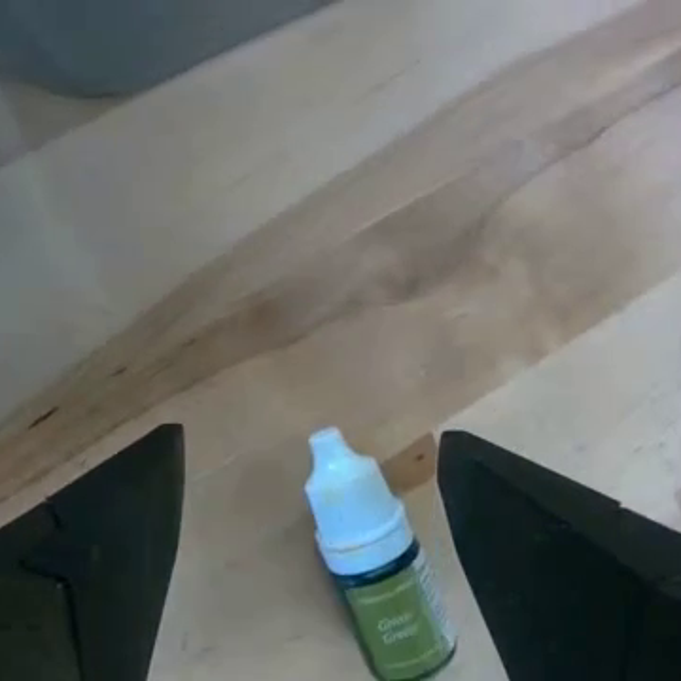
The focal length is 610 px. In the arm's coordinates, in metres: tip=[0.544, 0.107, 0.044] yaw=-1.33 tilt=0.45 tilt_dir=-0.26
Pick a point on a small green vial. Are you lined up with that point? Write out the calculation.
Small green vial: pixel (377, 566)
Where the gripper would land: (292, 443)
Error right in the picture ≈ 0.011 m
Error up in the picture ≈ -0.021 m
Picture right, in the arm's axes = (cos(yaw), sin(yaw)) = (cos(-1.33), sin(-1.33)) = (0.238, -0.971)
Picture up, in the arm's axes = (-sin(yaw), cos(yaw)) = (0.971, 0.238)
Move = error right × picture right + error up × picture up = 0.011 × (0.238, -0.971) + (-0.021) × (0.971, 0.238) = (-0.018, -0.016) m
Target = tip + move = (0.544, 0.107) + (-0.018, -0.016) = (0.526, 0.091) m
Length of the move = √((-0.018)² + (-0.016)²) = 0.024 m
Lined up (within 0.02 m)? 0.024 ≥ 0.02, so no
